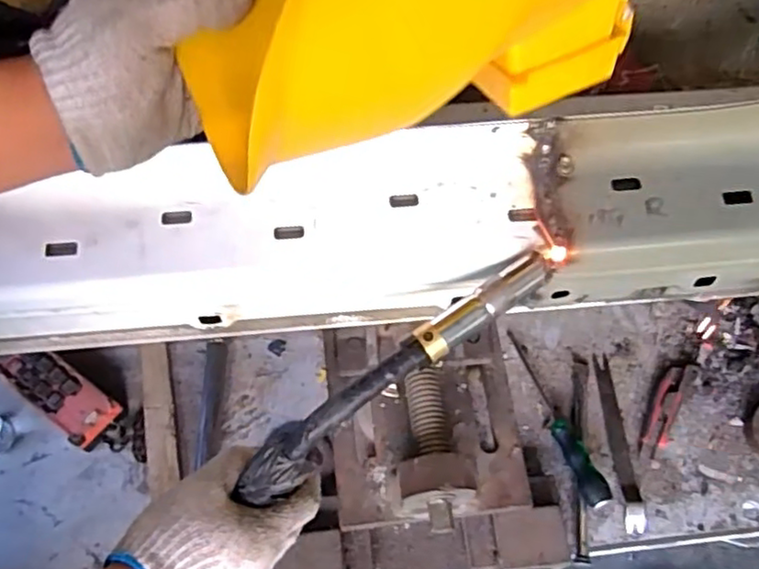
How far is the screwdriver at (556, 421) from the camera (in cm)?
84.4
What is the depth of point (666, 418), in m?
0.850
